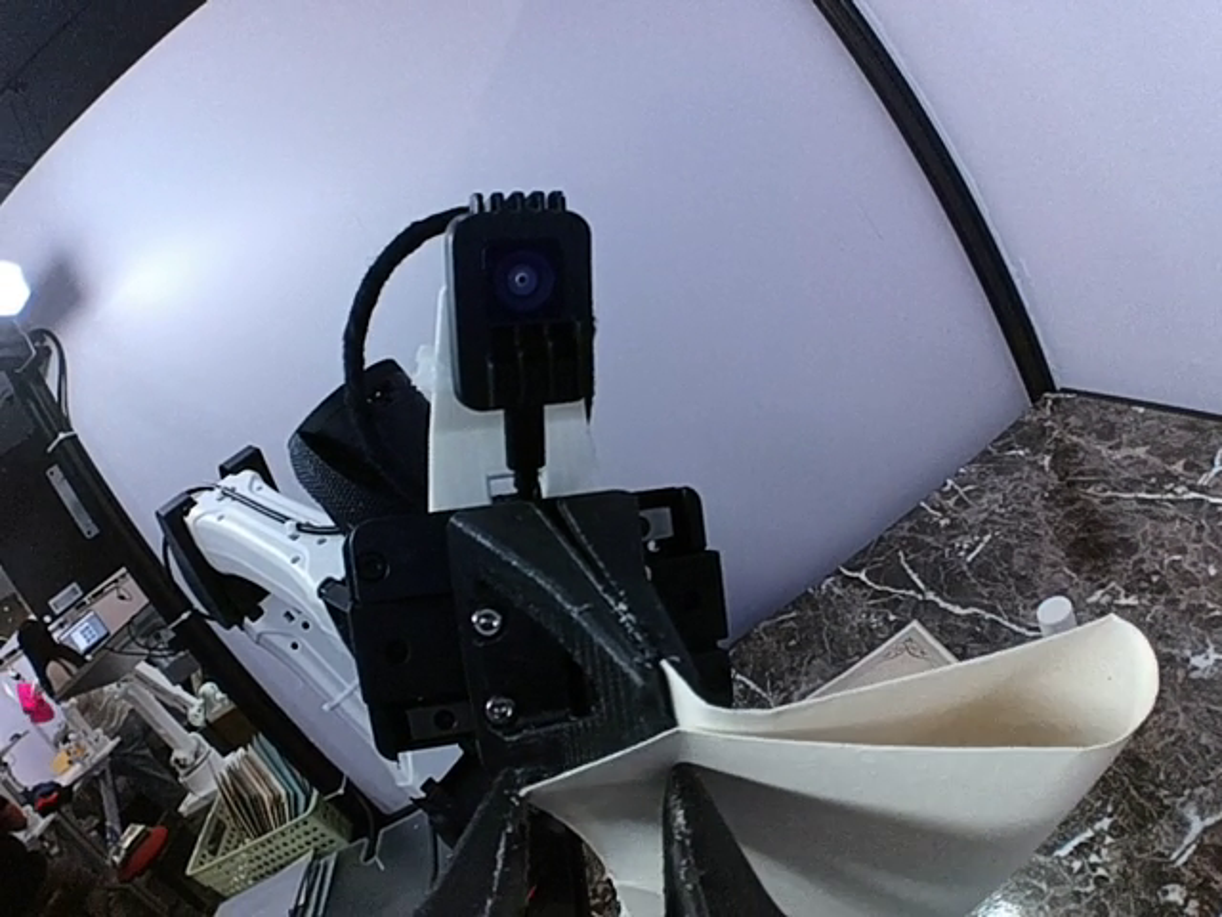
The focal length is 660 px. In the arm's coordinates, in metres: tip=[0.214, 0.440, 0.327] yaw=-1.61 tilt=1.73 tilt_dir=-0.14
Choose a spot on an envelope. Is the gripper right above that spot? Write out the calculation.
Envelope: pixel (892, 797)
Where the gripper would land: (600, 798)
Gap right in the picture ≈ 0.039 m
Gap up in the picture ≈ -0.011 m
Picture right, in the arm's axes = (cos(yaw), sin(yaw)) = (cos(-1.61), sin(-1.61)) = (-0.039, -0.999)
Picture up, in the arm's axes = (-sin(yaw), cos(yaw)) = (0.999, -0.039)
Move = gap right × picture right + gap up × picture up = 0.039 × (-0.039, -0.999) + (-0.011) × (0.999, -0.039) = (-0.013, -0.039) m
Goal = tip + move = (0.214, 0.440) + (-0.013, -0.039) = (0.201, 0.401) m
Length of the move = √((-0.013)² + (-0.039)²) = 0.041 m
Lined up (within 0.02 m)? 0.041 ≥ 0.02, so no
